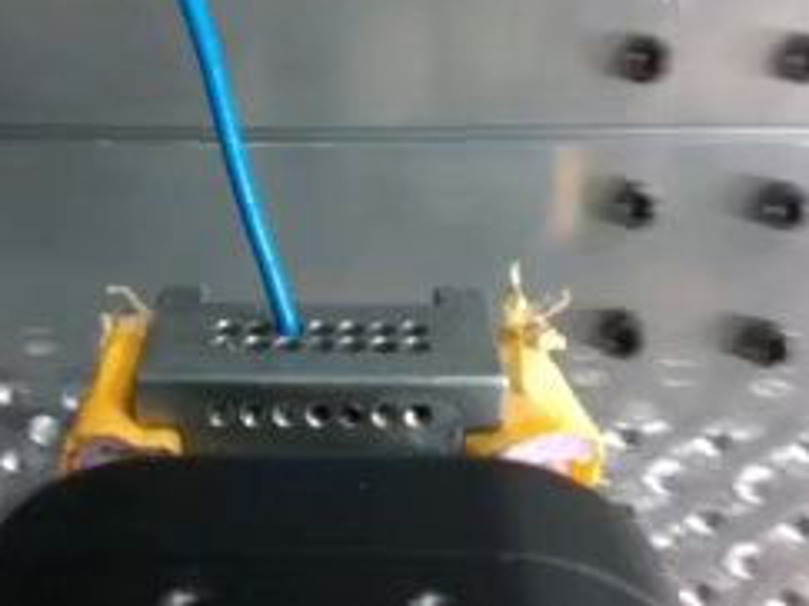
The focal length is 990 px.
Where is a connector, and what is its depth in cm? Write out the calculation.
Location: (314, 361)
Endpoints: (141, 369), (501, 369)
Span in the image = 501 - 141 = 360 px
Physical span ≈ 4.3 cm
Distance from the camera = focal length · physical span / span in the image = 990 · 4.3 / 360 = 11.8 cm
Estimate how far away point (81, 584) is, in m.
0.075
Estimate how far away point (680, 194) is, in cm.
21.7
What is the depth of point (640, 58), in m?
0.210
